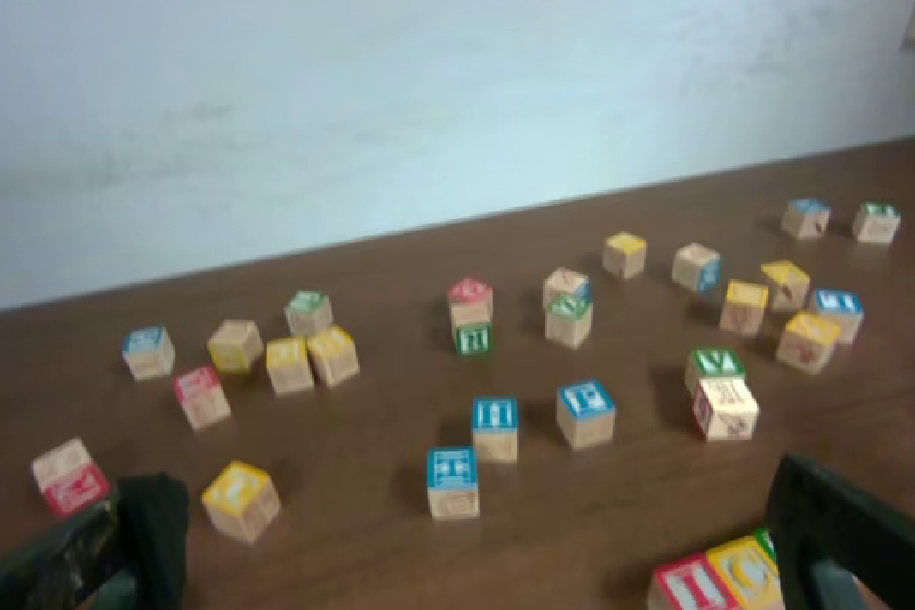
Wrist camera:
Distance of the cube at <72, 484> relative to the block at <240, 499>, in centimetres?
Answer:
about 12.7 centimetres
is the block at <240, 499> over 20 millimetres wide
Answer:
yes
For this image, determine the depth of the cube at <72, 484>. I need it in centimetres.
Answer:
about 36.3 centimetres
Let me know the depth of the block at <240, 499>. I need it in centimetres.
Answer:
about 33.4 centimetres
